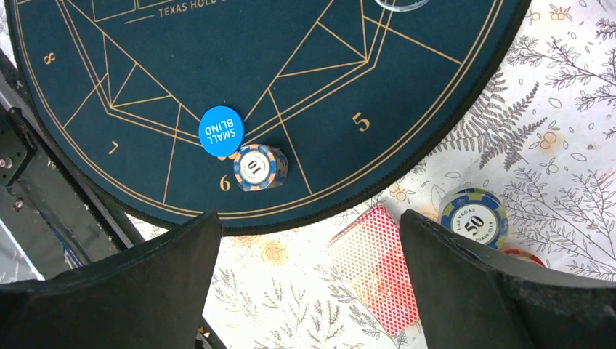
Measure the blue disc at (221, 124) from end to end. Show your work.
Actual span ≈ 5.0 cm
Opposite edges: (221, 105), (221, 156)
Span in the image = 156 − 105 = 51 px
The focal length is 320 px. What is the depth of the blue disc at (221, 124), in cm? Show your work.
Depth = focal length × actual span / span in the image = 320 × 5.0 / 51 = 31.4 cm
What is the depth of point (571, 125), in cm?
23.9
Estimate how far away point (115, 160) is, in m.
0.357
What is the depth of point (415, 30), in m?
0.262
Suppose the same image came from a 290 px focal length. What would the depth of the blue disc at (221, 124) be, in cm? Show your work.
Depth = focal length × actual span / span in the image = 290 × 5.0 / 51 = 28.4 cm
